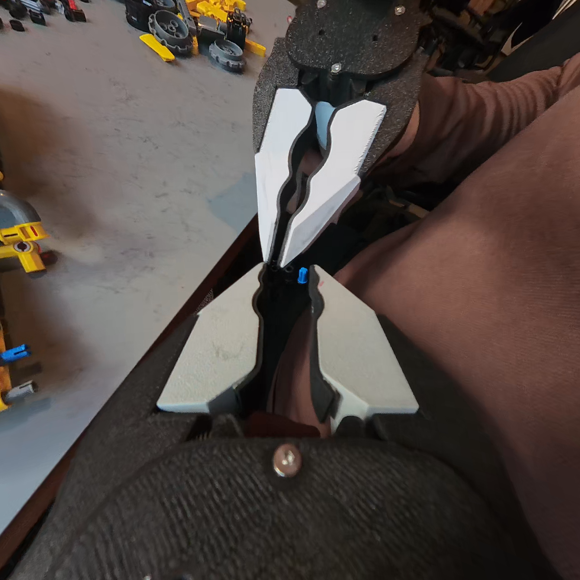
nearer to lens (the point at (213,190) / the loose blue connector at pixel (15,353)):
loose blue connector at pixel (15,353)
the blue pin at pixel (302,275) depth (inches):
5.5
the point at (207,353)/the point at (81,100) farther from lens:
point at (81,100)
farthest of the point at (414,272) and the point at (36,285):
point at (414,272)
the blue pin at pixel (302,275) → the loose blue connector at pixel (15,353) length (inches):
5.0
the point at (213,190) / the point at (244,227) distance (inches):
1.6
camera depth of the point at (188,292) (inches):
5.8
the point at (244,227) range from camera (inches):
7.2
